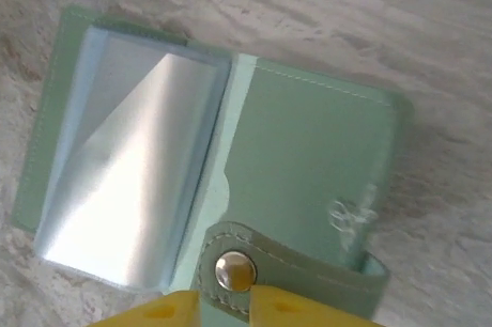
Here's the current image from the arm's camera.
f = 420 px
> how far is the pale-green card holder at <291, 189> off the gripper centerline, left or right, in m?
0.025 m to the right
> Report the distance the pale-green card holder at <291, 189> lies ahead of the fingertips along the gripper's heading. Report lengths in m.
roughly 0.061 m
